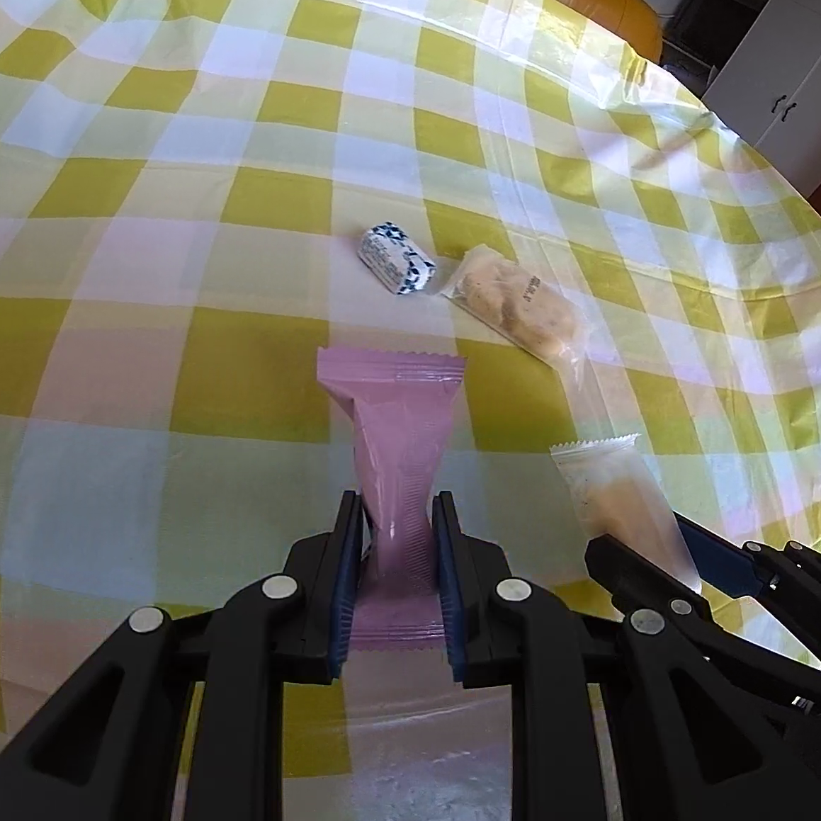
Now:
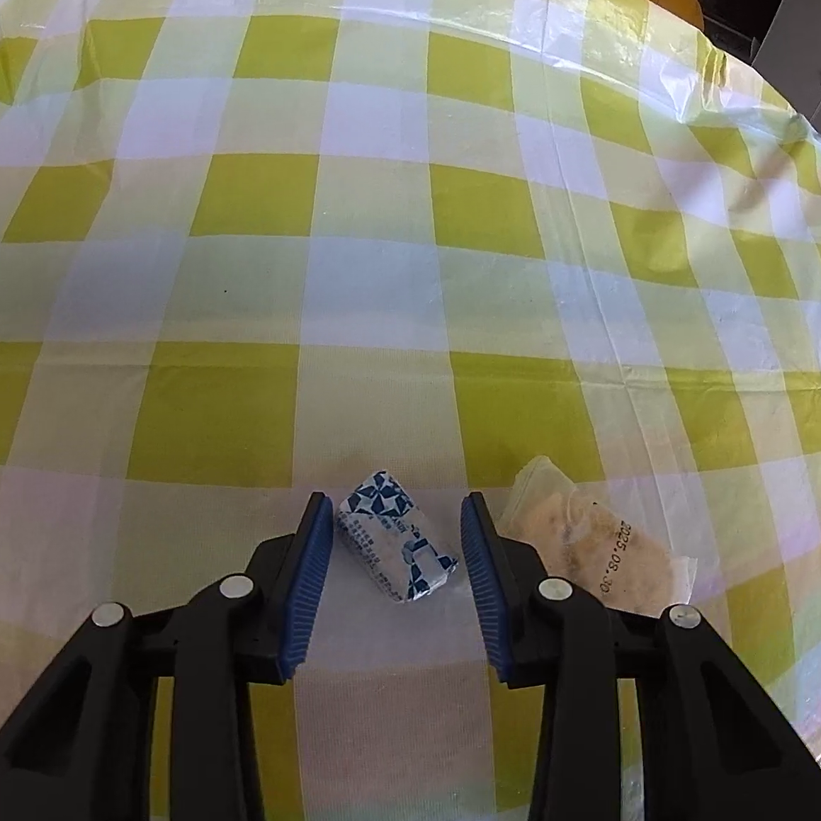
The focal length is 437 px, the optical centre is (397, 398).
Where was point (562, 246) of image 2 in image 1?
[498, 165]
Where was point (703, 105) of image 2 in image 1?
[623, 98]
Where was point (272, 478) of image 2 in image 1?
[318, 231]
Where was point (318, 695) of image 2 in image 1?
[346, 338]
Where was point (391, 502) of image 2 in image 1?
[396, 234]
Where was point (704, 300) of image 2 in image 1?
[603, 215]
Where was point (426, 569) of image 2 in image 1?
[417, 265]
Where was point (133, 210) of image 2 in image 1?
[213, 102]
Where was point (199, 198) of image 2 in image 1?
[261, 103]
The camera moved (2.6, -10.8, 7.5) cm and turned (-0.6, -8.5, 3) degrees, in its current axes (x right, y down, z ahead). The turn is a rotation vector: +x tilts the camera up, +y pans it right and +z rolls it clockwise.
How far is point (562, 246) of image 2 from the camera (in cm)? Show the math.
In image 1: (498, 165)
Lens distortion: too large to triangulate
Depth by eye: about 20.3 cm
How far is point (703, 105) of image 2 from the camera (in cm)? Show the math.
In image 1: (623, 98)
Lens distortion: too large to triangulate
Depth by eye: about 24.3 cm
